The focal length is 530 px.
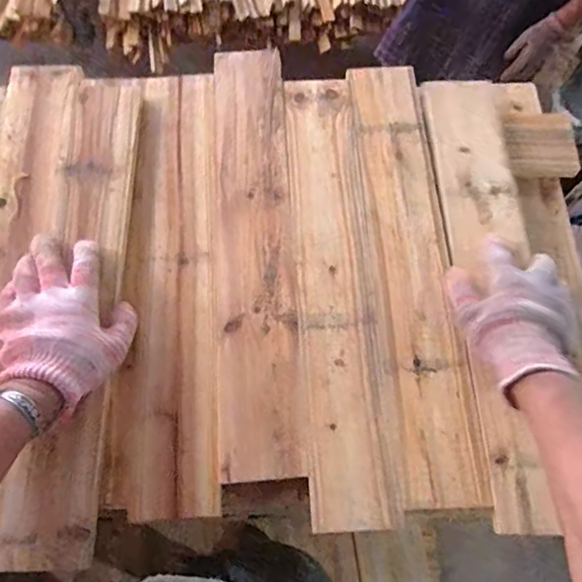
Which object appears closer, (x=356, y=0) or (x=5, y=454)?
(x=5, y=454)

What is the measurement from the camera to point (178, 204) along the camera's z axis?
58.9 cm

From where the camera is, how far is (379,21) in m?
2.18

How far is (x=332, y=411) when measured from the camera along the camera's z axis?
0.50 metres

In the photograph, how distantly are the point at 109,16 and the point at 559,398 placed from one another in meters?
2.31

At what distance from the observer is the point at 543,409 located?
16.10 inches

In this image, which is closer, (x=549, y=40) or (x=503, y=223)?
(x=503, y=223)

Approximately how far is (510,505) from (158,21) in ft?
7.16

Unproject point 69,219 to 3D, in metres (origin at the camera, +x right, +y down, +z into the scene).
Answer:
(-0.237, -0.077, 0.563)

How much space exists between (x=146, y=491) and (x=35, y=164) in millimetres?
389

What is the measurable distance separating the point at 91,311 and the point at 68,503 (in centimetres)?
17.0

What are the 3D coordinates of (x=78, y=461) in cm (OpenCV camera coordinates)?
(-19.1, 15.3, 47.2)

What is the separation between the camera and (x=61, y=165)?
23.36 inches

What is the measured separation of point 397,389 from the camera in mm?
510

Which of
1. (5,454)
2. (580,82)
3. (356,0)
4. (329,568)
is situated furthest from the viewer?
(356,0)

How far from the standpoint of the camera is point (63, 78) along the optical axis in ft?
2.17

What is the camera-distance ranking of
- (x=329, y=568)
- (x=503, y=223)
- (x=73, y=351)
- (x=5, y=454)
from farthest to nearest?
(x=329, y=568)
(x=503, y=223)
(x=73, y=351)
(x=5, y=454)

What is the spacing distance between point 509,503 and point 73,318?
0.43 metres

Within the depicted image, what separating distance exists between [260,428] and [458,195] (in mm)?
337

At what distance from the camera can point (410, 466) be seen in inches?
19.00

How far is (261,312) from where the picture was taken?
54.1 centimetres

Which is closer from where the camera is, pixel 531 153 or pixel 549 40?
pixel 531 153

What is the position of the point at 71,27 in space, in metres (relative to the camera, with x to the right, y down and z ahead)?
(-0.992, -1.190, 2.372)
